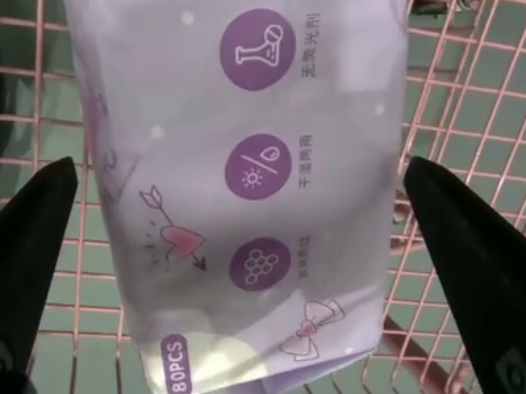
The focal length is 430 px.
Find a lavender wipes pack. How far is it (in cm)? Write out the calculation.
Pixel: (245, 254)
Opposite edges: (97, 180), (395, 180)
Size in the image = 395 - 97 = 298 px
Real size ≈ 8.8 cm
Distance from the camera = focal length × real size / size in the image = 430 × 8.8 / 298 = 12.7 cm
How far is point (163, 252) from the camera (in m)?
0.125
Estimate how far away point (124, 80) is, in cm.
10.6
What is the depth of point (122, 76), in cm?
10.6
